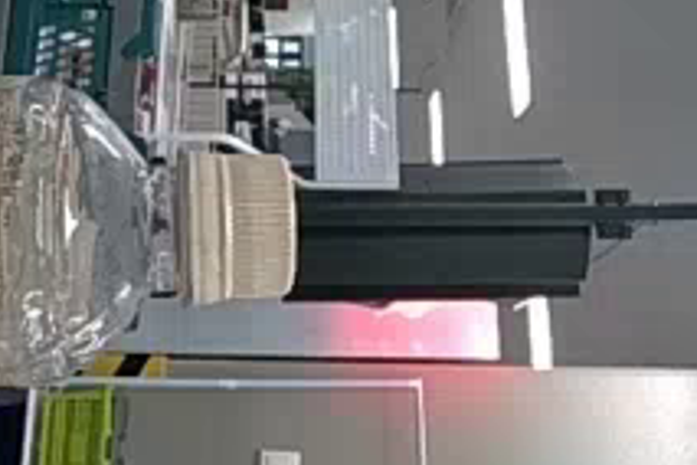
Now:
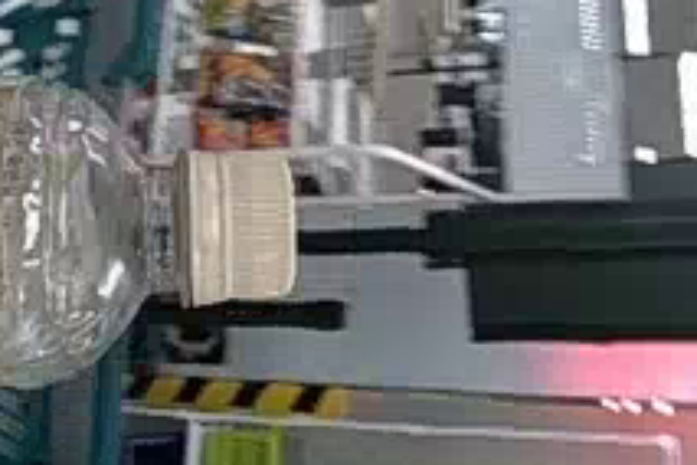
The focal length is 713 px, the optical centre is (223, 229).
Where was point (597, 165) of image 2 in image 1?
[377, 165]
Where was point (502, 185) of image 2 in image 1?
[311, 175]
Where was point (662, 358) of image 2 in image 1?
[407, 323]
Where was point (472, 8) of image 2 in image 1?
[258, 33]
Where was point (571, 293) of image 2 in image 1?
[357, 259]
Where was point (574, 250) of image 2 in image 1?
[361, 226]
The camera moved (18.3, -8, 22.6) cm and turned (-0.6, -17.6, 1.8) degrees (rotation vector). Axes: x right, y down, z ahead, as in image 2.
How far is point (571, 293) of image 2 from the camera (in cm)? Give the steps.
Match in image 1: (357, 259)
Lens distortion: small
Corrected for the turn = (357, 259) rotated by (0.6, 17.6, -1.8) degrees = (607, 246)
Shift in y = 246 − 293 = -47 px
Pixels from centre = 246 − 229 = 17 px
Depth = (focal length × move down − pixels from centre × move ahead) ÷ shift = (713 × (-8) − 17 × 22.6) ÷ (-47) = (-5704 − 384.2) ÷ (-47) = -6088.2 ÷ (-47) = 129.5 cm
